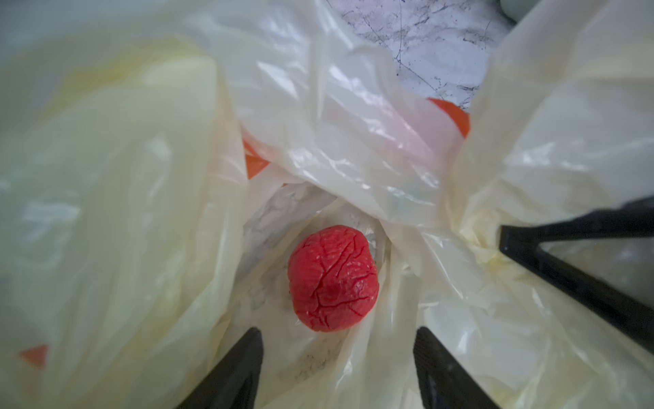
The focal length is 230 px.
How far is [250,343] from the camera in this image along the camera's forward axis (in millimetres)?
82

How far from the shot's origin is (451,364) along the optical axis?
0.072 meters

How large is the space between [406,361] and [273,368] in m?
0.100

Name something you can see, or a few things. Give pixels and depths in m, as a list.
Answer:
- apple (332, 278): 0.140 m

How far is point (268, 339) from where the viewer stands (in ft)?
0.562

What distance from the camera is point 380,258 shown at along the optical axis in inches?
7.74

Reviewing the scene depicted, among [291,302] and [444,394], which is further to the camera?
[291,302]

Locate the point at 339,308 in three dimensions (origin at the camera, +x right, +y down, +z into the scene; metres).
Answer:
(0.003, 0.056, 0.138)

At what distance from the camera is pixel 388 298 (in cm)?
18.7

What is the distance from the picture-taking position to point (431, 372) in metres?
0.076

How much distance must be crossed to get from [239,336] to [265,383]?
3.6 centimetres

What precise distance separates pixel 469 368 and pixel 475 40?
0.356 metres

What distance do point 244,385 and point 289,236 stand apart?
12.2 centimetres

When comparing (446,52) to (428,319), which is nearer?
(428,319)

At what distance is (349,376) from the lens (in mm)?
171

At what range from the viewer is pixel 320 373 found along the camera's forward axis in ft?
0.554

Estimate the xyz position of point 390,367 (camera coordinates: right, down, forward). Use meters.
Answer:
(0.043, 0.114, 0.175)

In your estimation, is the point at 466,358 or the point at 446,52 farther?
the point at 446,52
